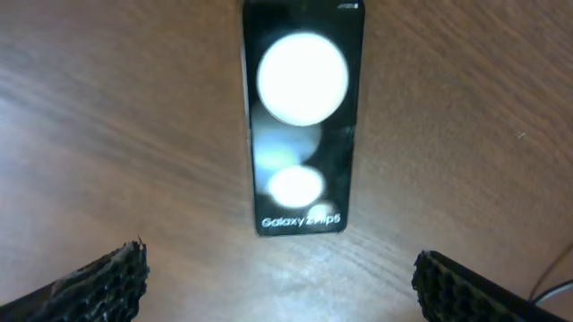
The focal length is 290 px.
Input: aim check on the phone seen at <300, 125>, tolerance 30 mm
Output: yes
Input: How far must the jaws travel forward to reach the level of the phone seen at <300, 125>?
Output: Approximately 0.109 m.
